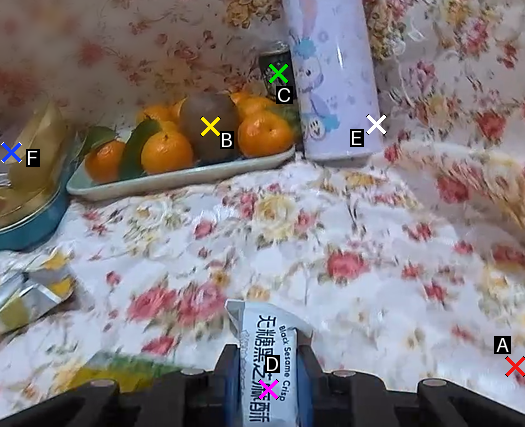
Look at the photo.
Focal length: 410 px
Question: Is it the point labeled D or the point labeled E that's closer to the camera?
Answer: Closer: the point labeled D

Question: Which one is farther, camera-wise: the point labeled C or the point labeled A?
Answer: The point labeled C is further away.

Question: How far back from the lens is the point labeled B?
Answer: Looks like 12.9 inches.

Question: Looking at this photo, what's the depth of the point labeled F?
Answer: Approximately 11.6 inches.

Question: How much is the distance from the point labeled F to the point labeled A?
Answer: approx 14.4 inches

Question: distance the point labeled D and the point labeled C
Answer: ~11.8 inches

